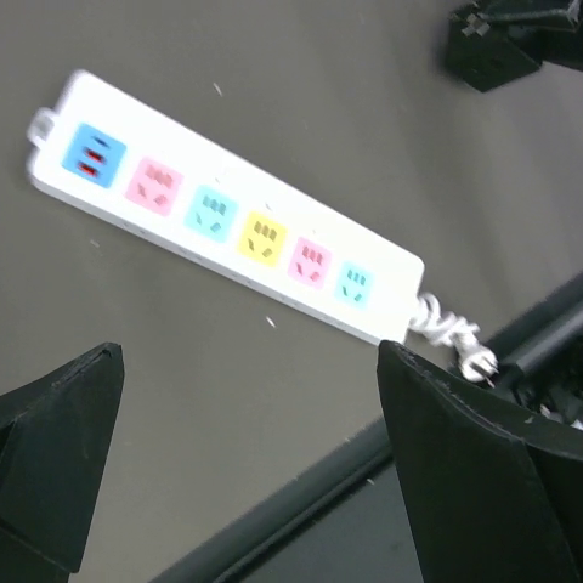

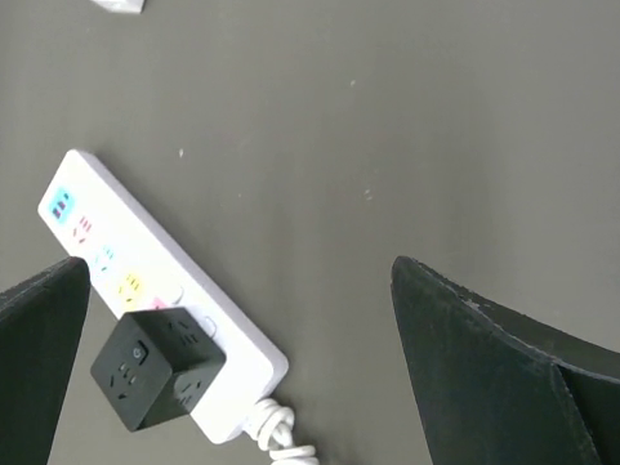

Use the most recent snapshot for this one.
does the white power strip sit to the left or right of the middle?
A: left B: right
A
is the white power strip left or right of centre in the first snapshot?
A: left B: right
A
